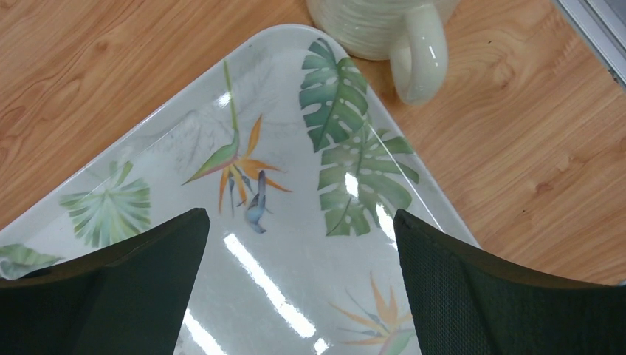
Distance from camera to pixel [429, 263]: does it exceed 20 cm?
no
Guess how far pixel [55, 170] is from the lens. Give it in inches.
9.8
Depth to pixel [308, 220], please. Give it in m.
0.228
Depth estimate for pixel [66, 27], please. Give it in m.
0.240
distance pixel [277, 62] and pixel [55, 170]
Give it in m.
0.195
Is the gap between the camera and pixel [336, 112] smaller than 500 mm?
yes
